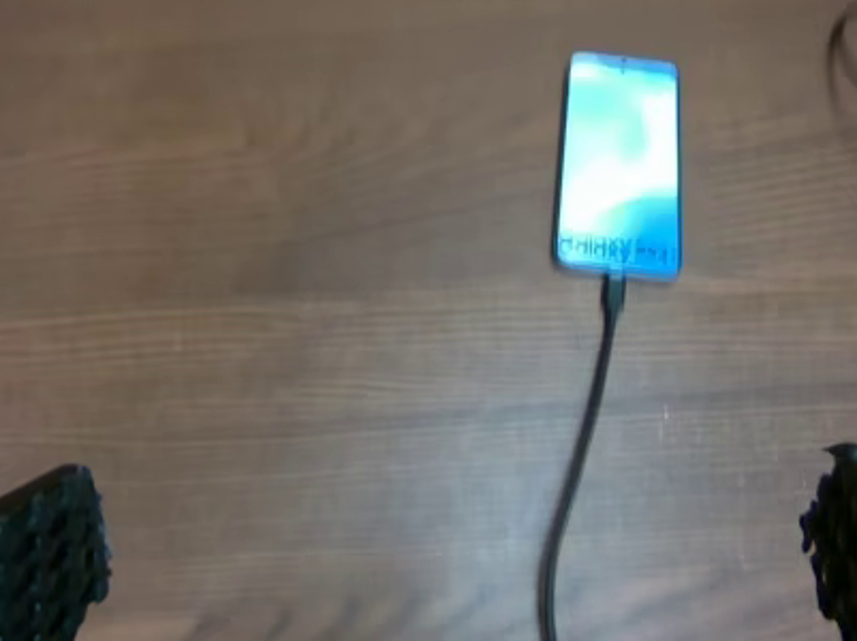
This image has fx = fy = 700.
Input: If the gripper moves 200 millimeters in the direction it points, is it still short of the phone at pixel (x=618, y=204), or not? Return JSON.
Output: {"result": true}
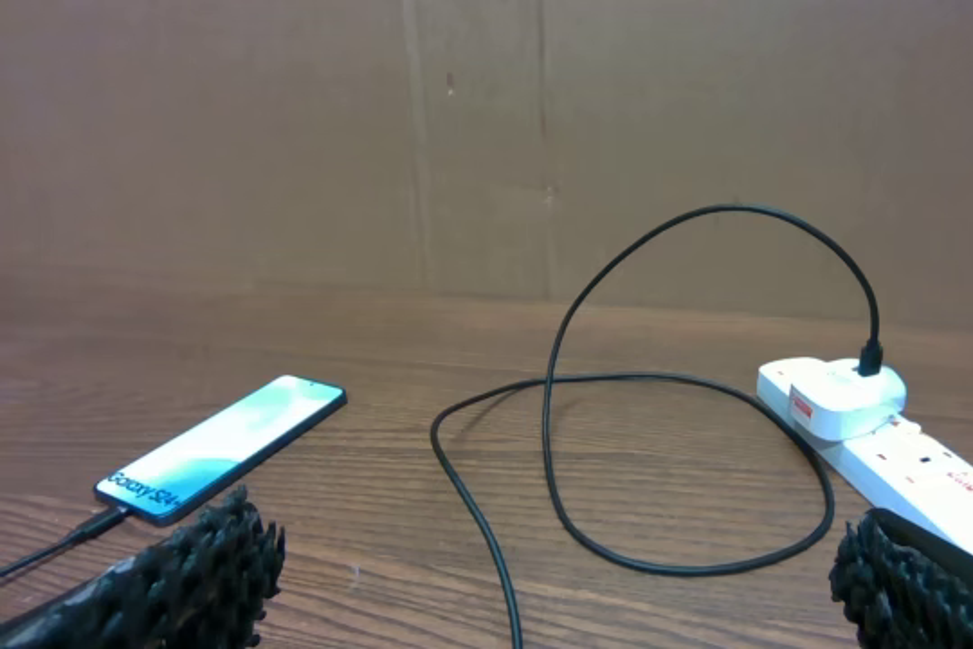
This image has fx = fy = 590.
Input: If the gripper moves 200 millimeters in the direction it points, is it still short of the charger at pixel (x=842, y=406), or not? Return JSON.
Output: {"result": true}
